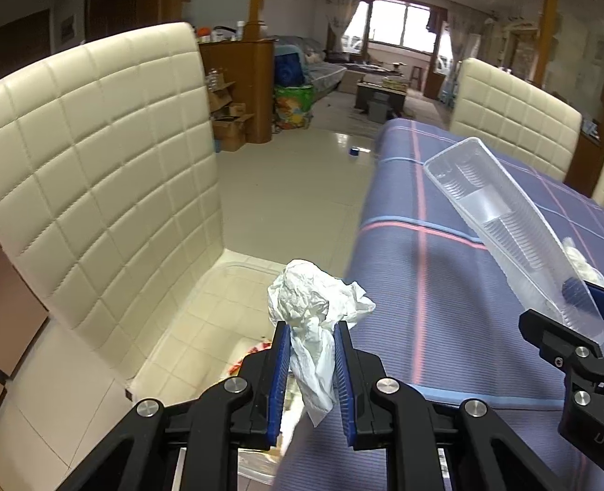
I want the one farther from the camera, the spot at pixel <489, 421> or the spot at pixel <98, 405>.
spot at pixel <98, 405>
In terms of distance to the camera, which is greater: the spot at pixel <91, 198> or the spot at pixel <232, 176>?
spot at pixel <232, 176>
The spot at pixel <238, 25> — depth in cm? Leave out the unit.
165.1
What's the 3D distance the spot at pixel <91, 198> to the spot at pixel <115, 172> in cm? Leave out the unit.
5.0
closest to cam between the spot at pixel <115, 172> and the spot at pixel <324, 140>?
spot at pixel <115, 172>
How far are the spot at pixel <98, 405> and the spot at pixel <238, 25> from each other in cm? Leave out the unit.
240.6
How far apart, point to point, are the spot at pixel <232, 176> and the spot at pixel <324, 140> in cm? Leave out the unit.
96.1
